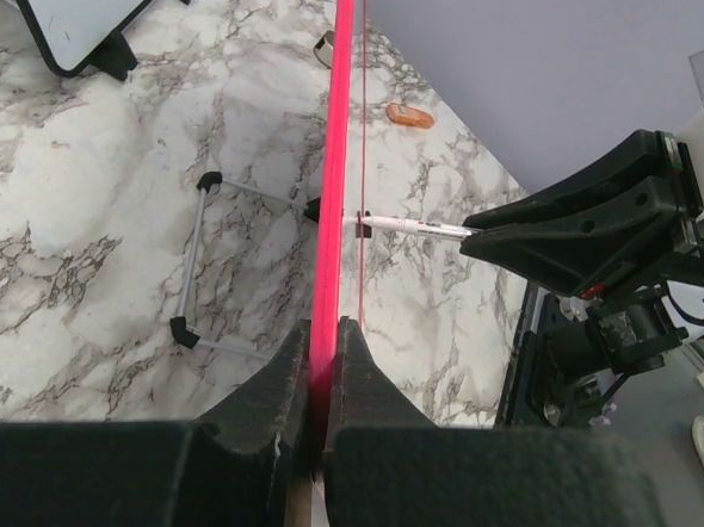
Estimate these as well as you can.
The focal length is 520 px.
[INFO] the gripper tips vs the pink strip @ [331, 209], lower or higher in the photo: lower
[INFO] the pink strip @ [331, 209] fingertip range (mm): 39
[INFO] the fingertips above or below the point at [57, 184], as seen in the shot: below
